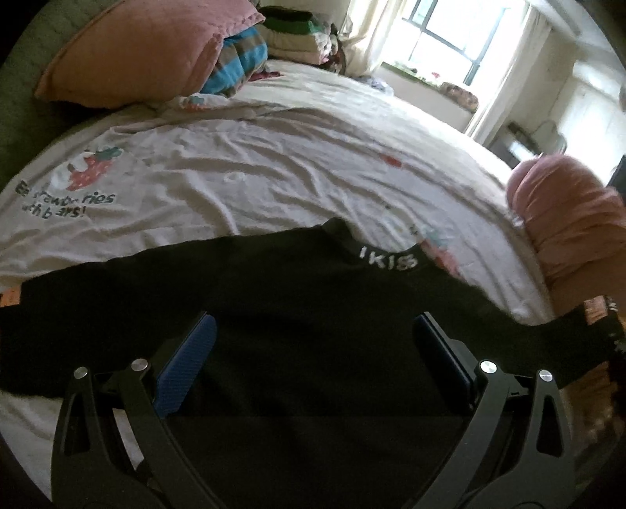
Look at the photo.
| the surface at column 419, row 123 z-depth | 97.8 cm |
| range to the surface at column 245, row 414 | 14.7 cm |
| depth diff the surface at column 433, row 82 - the surface at column 324, row 123 | 143.8 cm |
| the surface at column 339, row 272 distance from viewpoint | 26.4 cm |
| closest to lens, the surface at column 474, row 323 or the surface at column 175, row 152 | The surface at column 474, row 323 |
